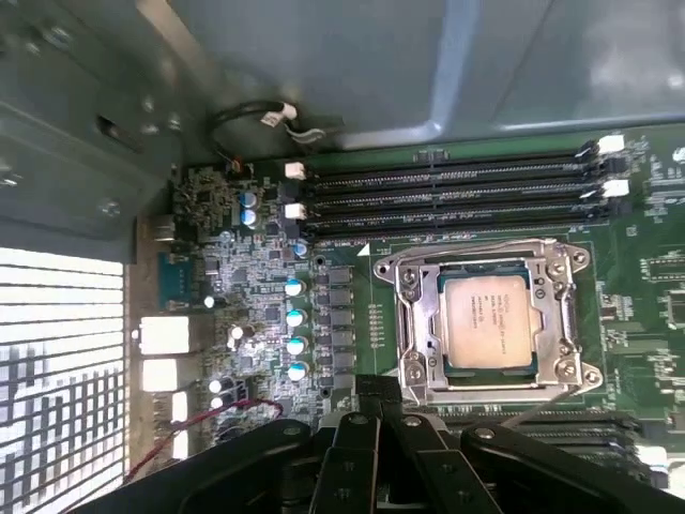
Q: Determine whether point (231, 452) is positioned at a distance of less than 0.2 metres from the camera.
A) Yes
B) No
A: A
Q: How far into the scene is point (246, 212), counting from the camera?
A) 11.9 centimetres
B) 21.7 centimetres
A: B
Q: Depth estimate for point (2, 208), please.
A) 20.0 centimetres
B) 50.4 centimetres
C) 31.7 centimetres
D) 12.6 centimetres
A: D
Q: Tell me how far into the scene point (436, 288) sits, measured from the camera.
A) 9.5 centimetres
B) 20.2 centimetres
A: B
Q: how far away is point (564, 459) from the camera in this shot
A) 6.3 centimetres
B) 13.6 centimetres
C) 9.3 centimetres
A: C
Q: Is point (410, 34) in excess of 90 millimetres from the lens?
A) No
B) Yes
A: B
